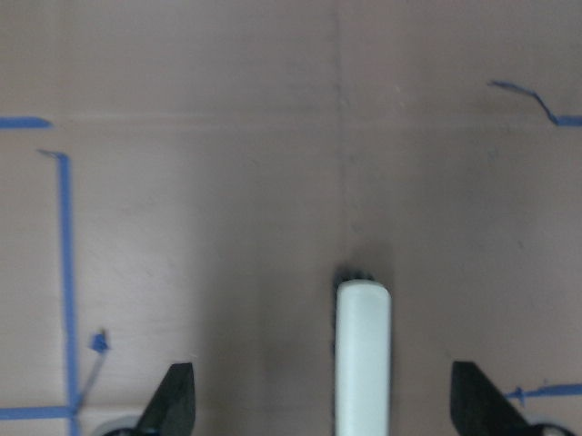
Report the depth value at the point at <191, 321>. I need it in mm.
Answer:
387 mm
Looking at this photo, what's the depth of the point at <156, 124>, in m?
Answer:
0.385 m
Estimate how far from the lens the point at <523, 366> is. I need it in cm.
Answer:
39.9 cm
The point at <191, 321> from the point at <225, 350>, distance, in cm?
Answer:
4.1 cm
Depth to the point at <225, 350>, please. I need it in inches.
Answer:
15.3 in
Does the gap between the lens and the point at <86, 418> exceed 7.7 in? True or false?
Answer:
True
